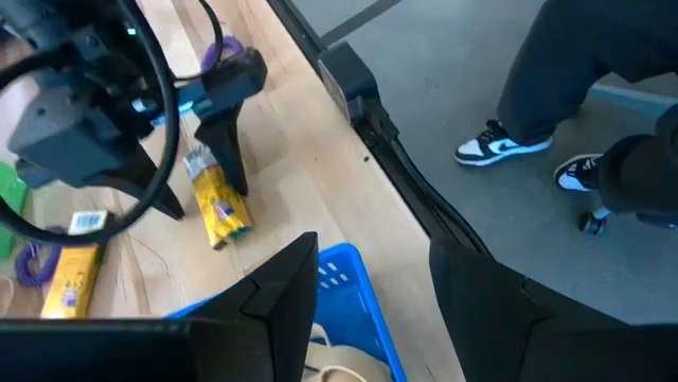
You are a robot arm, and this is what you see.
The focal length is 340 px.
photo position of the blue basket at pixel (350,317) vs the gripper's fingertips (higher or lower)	Lower.
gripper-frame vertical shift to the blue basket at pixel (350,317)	Down 10cm.
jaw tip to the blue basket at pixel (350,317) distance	14cm.
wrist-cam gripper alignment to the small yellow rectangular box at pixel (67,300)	Left 24cm, down 12cm.
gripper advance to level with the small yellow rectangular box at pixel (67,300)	14cm.
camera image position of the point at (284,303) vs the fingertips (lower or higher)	Lower.
